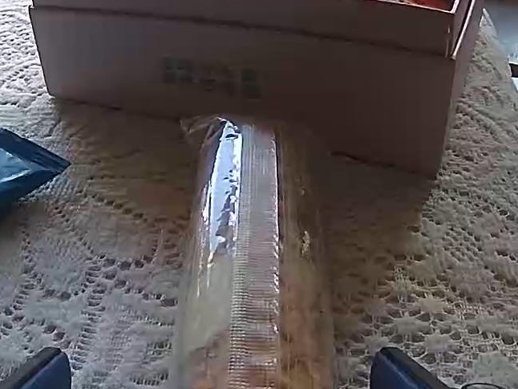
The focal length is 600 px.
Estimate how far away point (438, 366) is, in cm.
15.9
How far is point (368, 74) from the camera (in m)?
0.215
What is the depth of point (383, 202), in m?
0.219
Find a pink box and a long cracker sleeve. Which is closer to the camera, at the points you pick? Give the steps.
Pink box: pixel (260, 54), depth ≈ 23.2 cm
Long cracker sleeve: pixel (252, 318), depth ≈ 13.0 cm
Depths: 13.0 < 23.2
Closer to the camera: long cracker sleeve
